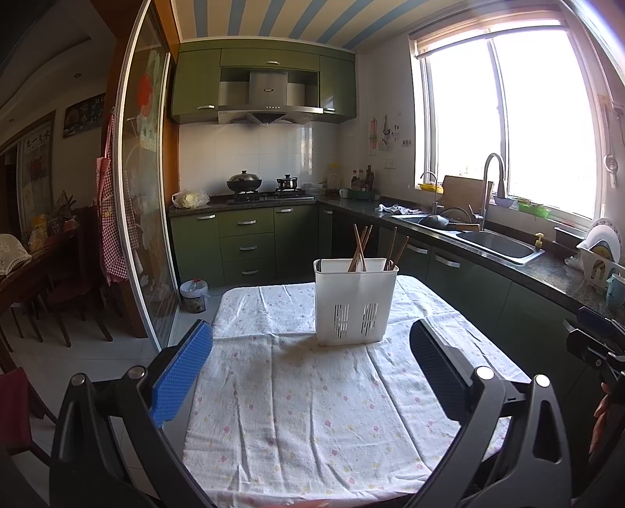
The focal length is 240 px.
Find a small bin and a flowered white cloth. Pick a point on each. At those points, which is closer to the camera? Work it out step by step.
Small bin: pixel (352, 302), depth ≈ 40.8 cm
Flowered white cloth: pixel (291, 419), depth ≈ 28.5 cm
Depths: 28.5 < 40.8
Closer: flowered white cloth
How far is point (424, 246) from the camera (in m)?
0.977
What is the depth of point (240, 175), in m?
1.981
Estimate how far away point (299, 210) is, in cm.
205.3
